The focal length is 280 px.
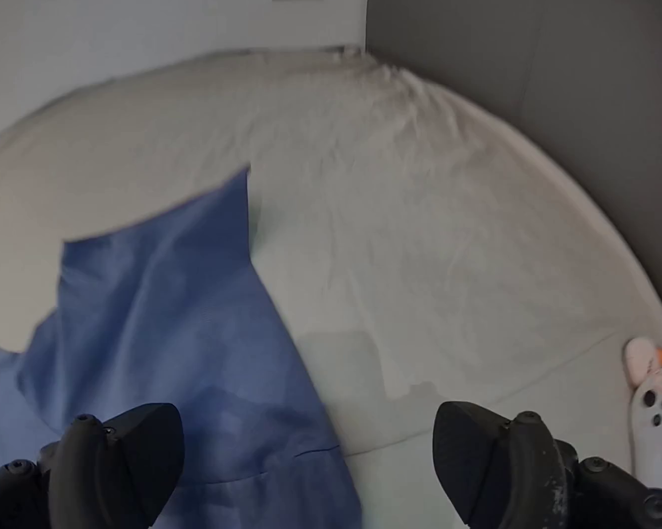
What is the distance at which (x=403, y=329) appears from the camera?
0.165m

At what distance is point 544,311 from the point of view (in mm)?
181

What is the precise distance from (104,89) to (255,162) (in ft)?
2.616

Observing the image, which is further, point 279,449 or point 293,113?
point 293,113

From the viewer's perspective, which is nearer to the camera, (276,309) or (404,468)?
(404,468)

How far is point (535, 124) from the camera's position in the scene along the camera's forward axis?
1.125 feet

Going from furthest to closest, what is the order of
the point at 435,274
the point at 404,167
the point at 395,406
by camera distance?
1. the point at 404,167
2. the point at 435,274
3. the point at 395,406

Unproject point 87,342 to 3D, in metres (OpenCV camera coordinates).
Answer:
(-0.151, 0.047, 0.128)

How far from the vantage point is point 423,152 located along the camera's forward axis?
31.6 centimetres

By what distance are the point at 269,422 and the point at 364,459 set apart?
55 mm

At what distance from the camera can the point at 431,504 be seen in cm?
10.1

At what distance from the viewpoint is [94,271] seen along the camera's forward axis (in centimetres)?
16.0

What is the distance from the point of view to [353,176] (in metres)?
0.266

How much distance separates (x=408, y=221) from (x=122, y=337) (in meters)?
0.227

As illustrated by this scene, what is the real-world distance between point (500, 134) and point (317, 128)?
32.4 cm

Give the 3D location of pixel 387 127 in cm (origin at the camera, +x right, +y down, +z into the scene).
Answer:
(7.9, -18.6, 35.4)

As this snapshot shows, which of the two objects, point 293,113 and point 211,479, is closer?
point 211,479

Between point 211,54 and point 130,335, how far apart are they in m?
1.023

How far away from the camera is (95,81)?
633mm

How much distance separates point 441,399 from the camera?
0.138 meters

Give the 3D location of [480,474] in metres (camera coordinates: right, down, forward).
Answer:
(0.056, 0.075, 0.075)

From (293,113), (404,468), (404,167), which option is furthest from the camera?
(293,113)

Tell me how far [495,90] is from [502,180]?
9.95 inches
